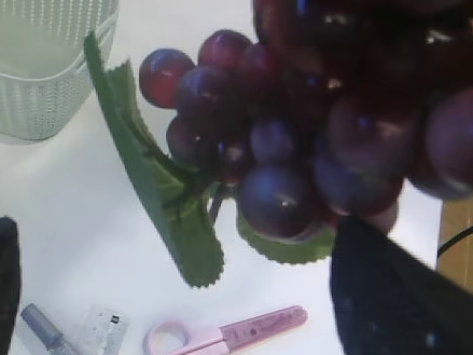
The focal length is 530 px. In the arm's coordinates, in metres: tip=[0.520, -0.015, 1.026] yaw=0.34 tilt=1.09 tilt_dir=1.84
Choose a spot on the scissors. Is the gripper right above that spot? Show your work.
Scissors: at (205, 345)
Spot straight below the gripper: below the image
Offset right in the image ≈ 0.061 m
Offset up in the image ≈ 0.068 m
Image right, in the arm's axes = (cos(yaw), sin(yaw)) = (cos(0.34), sin(0.34)) = (0.943, 0.333)
Image up, in the arm's axes = (-sin(yaw), cos(yaw)) = (-0.333, 0.943)
Move = offset right · image right + offset up · image up = 0.061 · (0.943, 0.333) + 0.068 · (-0.333, 0.943) = (0.035, 0.084) m
Target = tip + move = (0.520, -0.015) + (0.035, 0.084) = (0.555, 0.069) m
Distance to move = √(0.035² + 0.084²) = 0.091 m
Lined up (within 0.02 m)? 0.091 ≥ 0.02, so no
